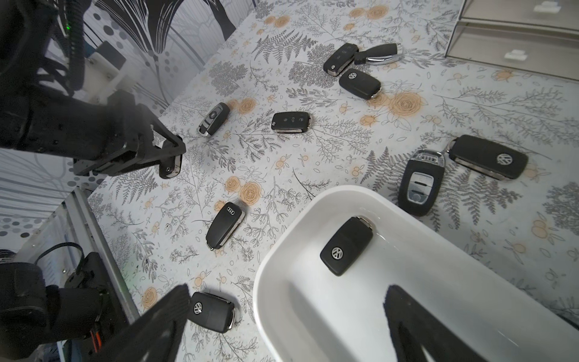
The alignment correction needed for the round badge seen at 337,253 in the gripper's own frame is 5.6 cm to the right and 8.3 cm down.
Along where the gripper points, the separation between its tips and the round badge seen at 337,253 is 10.9 cm.
